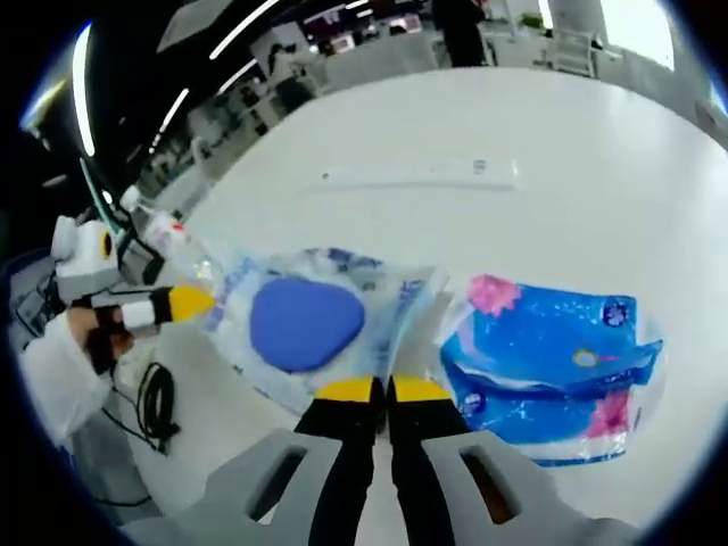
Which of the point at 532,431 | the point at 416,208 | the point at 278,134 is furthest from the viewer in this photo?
the point at 278,134

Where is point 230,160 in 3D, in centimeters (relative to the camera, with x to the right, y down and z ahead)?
(-278.2, -201.8, 365.6)

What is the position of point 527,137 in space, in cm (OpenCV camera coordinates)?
(18.5, -15.9, 22.2)

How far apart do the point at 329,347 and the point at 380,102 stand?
1.672 feet

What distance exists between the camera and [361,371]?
132mm

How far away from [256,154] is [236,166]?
0.086m

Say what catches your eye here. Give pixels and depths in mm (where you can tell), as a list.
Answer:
- bottle [171, 245]: 238 mm
- black cable [154, 398]

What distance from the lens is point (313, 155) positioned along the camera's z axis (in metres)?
0.374

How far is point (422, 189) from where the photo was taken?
0.224 metres

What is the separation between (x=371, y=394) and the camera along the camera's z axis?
9.0 cm

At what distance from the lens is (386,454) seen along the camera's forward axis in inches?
4.28

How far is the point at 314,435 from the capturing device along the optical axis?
0.062m

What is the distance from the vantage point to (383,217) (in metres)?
0.219

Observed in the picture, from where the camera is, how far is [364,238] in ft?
0.695

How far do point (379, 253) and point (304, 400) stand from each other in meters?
0.128

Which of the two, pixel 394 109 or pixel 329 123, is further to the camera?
pixel 329 123

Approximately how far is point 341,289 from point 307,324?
0.036 meters

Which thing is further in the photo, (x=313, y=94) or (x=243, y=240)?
(x=313, y=94)
